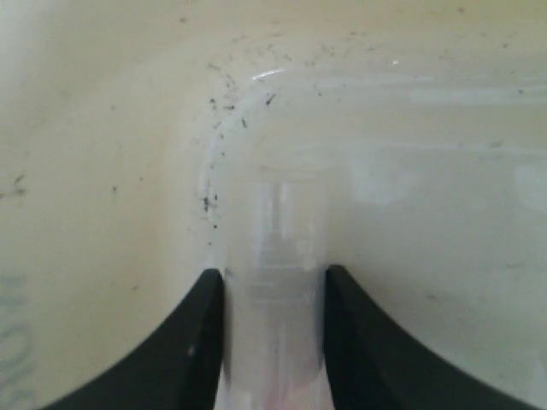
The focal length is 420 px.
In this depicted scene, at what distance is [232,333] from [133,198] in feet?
0.16

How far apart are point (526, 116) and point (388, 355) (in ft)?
0.21

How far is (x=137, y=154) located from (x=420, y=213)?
81mm

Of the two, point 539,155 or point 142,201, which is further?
point 142,201

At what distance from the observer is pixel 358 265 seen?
11.4 cm

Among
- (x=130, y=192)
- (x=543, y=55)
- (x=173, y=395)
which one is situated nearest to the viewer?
(x=173, y=395)

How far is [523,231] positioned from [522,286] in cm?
1.3

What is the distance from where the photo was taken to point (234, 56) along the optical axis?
11.9 centimetres

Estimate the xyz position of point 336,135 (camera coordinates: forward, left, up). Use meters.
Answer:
(0.113, -0.017, 0.014)

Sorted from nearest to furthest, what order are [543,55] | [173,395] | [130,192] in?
[173,395] < [543,55] < [130,192]

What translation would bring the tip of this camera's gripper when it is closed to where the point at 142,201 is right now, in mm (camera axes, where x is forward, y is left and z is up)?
(6, 38, 28)

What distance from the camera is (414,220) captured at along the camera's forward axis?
0.11 metres

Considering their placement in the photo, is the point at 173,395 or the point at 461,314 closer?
the point at 173,395

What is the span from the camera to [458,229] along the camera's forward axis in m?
0.10

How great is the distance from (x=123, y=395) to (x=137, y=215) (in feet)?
0.23

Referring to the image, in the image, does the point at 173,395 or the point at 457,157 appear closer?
the point at 173,395

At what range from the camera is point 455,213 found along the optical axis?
0.10m

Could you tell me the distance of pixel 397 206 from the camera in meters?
0.11

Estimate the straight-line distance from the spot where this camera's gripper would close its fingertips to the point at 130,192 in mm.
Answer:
52

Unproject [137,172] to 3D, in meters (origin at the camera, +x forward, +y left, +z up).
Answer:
(0.125, 0.040, 0.004)

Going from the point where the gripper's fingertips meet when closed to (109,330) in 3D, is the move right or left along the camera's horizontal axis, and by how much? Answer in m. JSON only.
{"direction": "left", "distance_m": 0.049}

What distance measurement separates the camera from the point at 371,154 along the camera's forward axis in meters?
0.11

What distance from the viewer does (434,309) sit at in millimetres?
109

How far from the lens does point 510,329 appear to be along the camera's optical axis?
103mm

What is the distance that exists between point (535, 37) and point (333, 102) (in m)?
0.05

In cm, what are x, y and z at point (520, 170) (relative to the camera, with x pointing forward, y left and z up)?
(9.9, -5.8, 0.4)
